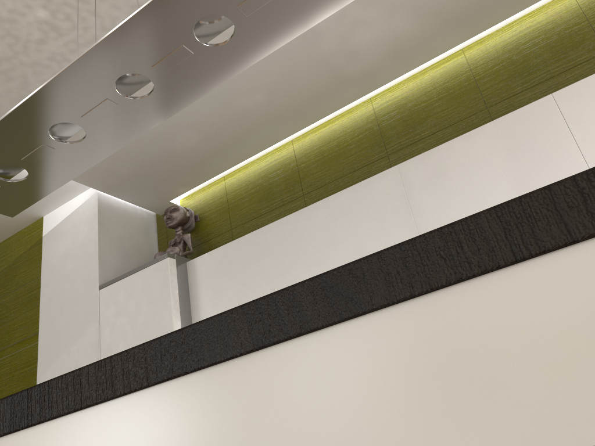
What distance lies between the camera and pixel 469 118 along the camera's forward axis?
2.46 metres

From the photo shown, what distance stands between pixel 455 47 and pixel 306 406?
2465mm

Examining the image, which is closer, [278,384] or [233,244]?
[278,384]

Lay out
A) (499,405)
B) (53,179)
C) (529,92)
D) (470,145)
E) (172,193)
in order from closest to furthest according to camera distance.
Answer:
(499,405)
(53,179)
(470,145)
(529,92)
(172,193)

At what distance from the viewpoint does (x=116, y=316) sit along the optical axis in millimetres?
2724

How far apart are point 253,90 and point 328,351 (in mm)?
2194

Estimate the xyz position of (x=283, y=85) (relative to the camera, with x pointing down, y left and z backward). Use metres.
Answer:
(-0.68, 0.07, -2.54)

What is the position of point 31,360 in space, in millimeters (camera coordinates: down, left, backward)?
(803, 1557, -3011)

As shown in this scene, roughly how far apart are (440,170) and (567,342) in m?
1.78

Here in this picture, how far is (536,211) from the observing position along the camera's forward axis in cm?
43

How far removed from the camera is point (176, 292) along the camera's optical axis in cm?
259

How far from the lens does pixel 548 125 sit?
1.92m

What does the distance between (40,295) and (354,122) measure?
2.16 m

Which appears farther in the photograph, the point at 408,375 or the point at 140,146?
the point at 140,146

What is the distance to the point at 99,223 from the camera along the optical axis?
3056 mm

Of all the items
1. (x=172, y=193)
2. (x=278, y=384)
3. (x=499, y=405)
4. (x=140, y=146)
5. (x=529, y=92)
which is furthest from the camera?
(x=172, y=193)

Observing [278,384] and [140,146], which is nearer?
[278,384]

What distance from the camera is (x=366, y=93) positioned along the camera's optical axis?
8.90ft

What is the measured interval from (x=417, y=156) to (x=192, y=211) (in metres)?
1.57

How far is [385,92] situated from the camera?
2.77 m

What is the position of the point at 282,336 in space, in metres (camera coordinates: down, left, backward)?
(0.12, 0.02, -0.53)

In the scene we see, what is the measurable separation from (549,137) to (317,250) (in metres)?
1.04

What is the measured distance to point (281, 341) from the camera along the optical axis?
526 mm
